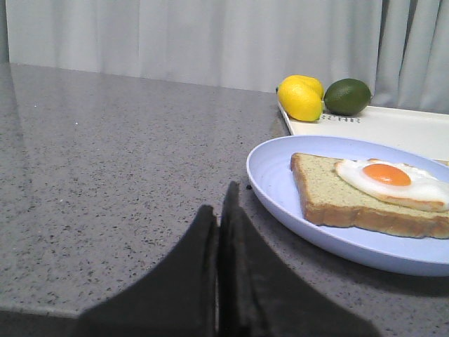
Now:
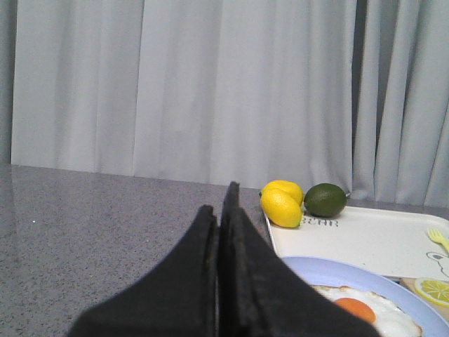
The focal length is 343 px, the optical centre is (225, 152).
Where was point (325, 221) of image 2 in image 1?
[345, 118]
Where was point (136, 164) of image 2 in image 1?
[142, 64]
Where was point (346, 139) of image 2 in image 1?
[374, 34]
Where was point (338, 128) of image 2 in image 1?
[365, 21]
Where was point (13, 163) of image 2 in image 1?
[12, 61]
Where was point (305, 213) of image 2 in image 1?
[324, 111]
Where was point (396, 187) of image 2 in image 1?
[422, 91]
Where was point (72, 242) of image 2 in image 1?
[77, 123]
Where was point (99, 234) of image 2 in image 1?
[106, 119]
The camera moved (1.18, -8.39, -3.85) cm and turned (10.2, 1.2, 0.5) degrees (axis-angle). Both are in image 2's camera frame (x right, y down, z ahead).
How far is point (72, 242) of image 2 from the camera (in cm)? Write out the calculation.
Same point in image 1: (77, 123)
Lens distortion: small
With the camera's turn undone = (77, 123) rotated by (-10.2, -1.2, -0.5) degrees = (68, 186)
Shift in y = 186 − 242 = -56 px
Pixels from centre = 186 − 152 = 34 px
Depth = (focal length × move down − pixels from centre × move ahead) ÷ shift = (343 × (-8.39) − 34 × (-3.85)) ÷ (-56) = (-2877.77 − (-130.9)) ÷ (-56) = -2746.87 ÷ (-56) = 49.1 cm
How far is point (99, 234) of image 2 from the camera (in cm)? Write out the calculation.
Same point in image 1: (106, 119)
Lens distortion: small
With the camera's turn undone = (106, 119) rotated by (-10.2, -1.2, -0.5) degrees = (98, 181)
Shift in y = 181 − 234 = -53 px
Pixels from centre = 181 − 152 = 29 px
Depth = (focal length × move down − pixels from centre × move ahead) ÷ shift = (343 × (-8.39) − 29 × (-3.85)) ÷ (-53) = (-2877.77 − (-111.65)) ÷ (-53) = -2766.12 ÷ (-53) = 52.2 cm
